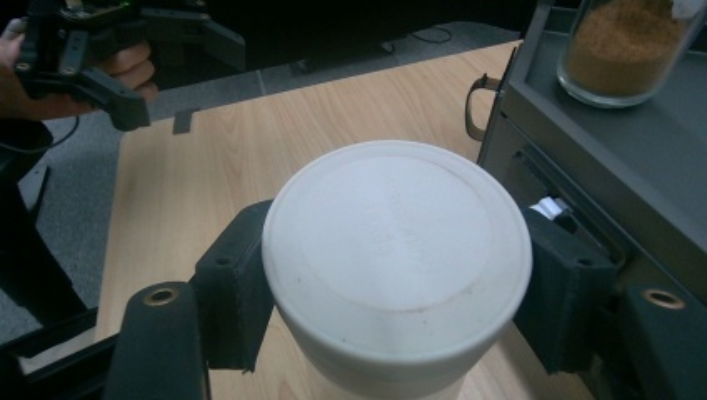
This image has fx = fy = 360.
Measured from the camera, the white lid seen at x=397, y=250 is 80 mm away.
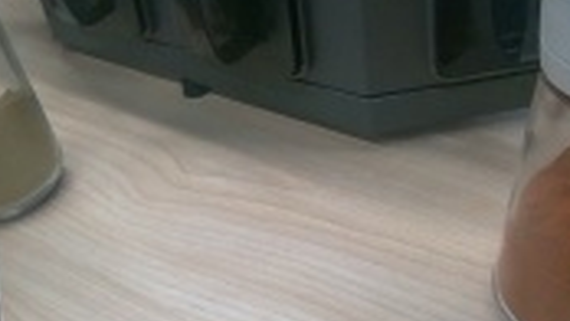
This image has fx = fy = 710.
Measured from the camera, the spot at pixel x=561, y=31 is 196 mm away.
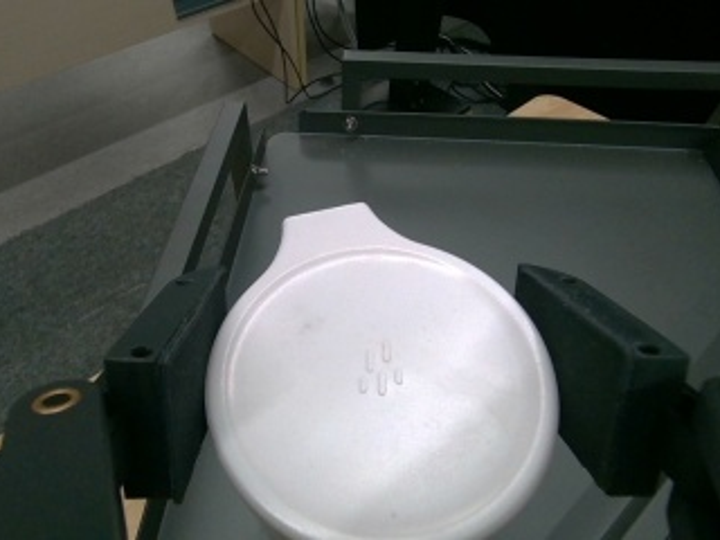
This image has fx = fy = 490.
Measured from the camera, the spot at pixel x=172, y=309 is 84 mm away.
